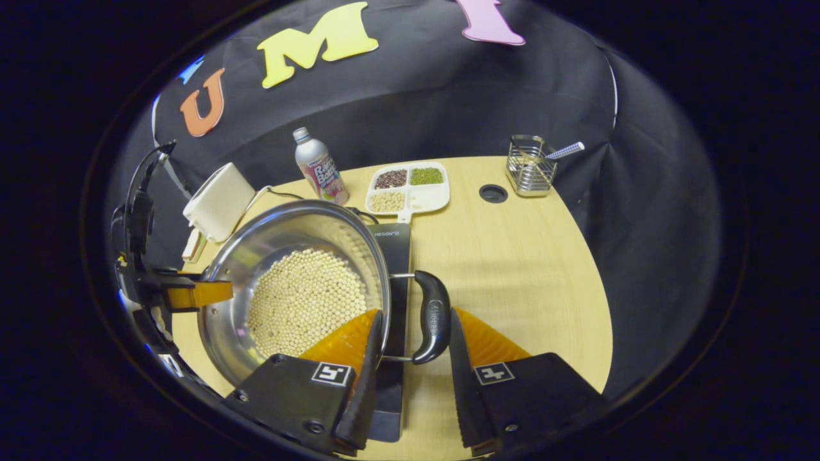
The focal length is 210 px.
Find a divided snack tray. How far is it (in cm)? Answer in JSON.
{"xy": [425, 197], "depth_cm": 34.7}
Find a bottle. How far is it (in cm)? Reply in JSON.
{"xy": [314, 161], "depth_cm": 29.1}
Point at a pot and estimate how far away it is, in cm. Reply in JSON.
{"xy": [305, 225], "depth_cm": 22.0}
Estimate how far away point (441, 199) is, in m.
0.34
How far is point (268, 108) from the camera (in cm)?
35.4
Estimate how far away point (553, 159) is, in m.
0.25
